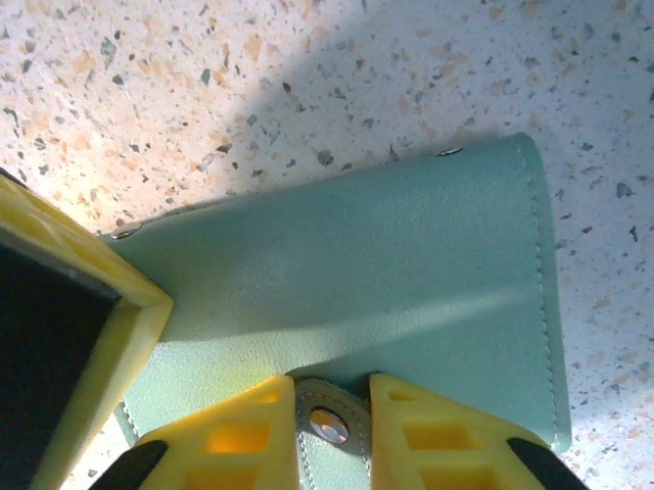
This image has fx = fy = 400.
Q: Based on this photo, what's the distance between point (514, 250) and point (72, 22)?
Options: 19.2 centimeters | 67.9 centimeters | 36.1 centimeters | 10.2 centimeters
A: 10.2 centimeters
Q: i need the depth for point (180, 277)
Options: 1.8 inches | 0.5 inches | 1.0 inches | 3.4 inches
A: 3.4 inches
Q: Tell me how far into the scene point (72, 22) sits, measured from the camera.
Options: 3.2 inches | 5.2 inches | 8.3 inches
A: 3.2 inches
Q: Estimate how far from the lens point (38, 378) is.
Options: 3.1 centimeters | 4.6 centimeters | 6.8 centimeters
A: 4.6 centimeters
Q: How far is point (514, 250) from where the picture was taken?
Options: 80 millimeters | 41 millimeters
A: 80 millimeters
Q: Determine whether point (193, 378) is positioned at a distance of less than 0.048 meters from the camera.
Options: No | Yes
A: No
